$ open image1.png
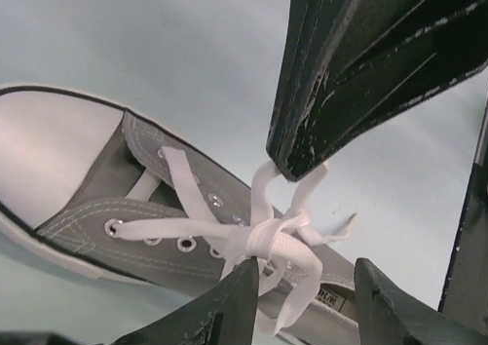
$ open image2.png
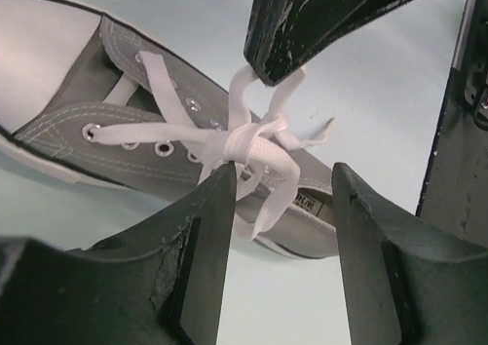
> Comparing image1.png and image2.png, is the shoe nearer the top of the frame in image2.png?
Yes.
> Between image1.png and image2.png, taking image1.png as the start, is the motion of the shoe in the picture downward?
No.
